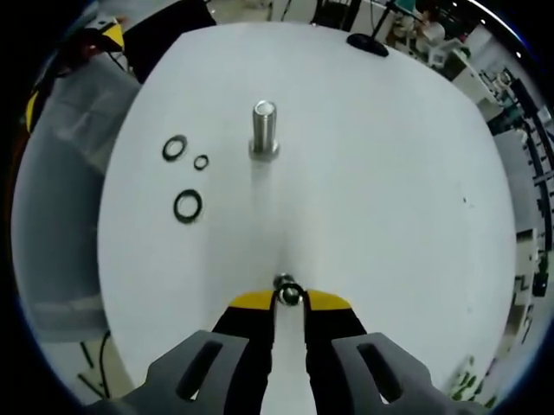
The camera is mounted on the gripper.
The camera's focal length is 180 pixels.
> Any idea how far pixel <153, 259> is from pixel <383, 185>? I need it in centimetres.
27.1 centimetres
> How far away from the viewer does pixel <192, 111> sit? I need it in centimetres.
19.1 centimetres
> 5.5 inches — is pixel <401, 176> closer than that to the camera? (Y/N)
N
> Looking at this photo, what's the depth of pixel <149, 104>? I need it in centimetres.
19.0 centimetres
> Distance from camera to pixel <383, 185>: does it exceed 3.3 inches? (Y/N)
Y
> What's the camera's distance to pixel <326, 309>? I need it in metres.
0.082 metres
